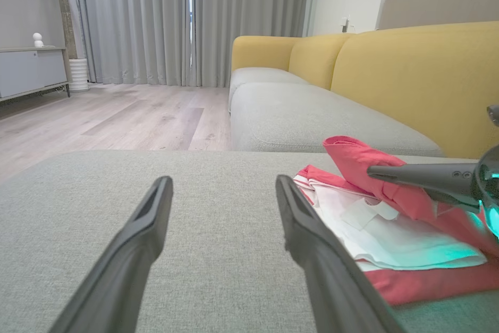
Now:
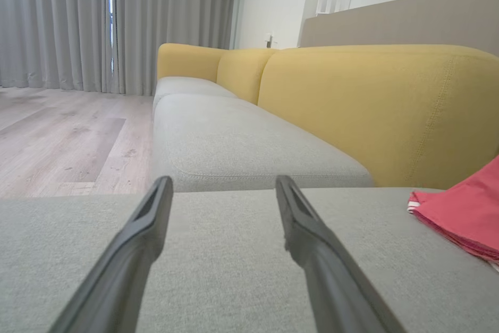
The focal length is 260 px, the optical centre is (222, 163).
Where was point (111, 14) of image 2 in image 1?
[190, 13]
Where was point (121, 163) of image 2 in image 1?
[203, 145]
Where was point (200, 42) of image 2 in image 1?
[273, 32]
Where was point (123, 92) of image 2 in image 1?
[199, 85]
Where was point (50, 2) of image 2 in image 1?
[140, 8]
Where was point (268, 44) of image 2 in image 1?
[344, 28]
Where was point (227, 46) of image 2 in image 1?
[300, 34]
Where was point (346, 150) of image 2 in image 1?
[419, 129]
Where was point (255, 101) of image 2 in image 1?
[328, 87]
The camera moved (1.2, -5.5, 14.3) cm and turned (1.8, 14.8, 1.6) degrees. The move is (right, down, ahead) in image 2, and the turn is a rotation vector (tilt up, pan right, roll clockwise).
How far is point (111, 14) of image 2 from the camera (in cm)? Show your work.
Match in image 1: (190, 13)
Lens distortion: small
Without the rotation = (190, 13) rotated by (-1.8, -14.8, -1.6) degrees = (115, 16)
Disparity in x = 115 - 111 = 4 px, too small to triangulate
Estimated depth ≈ 301.3 cm
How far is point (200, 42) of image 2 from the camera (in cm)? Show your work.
Match in image 1: (273, 32)
Lens distortion: small
Without the rotation = (273, 32) rotated by (-1.8, -14.8, -1.6) degrees = (201, 44)
Disparity in y = 44 - 42 = 2 px, too small to triangulate
Estimated depth ≈ 331.8 cm
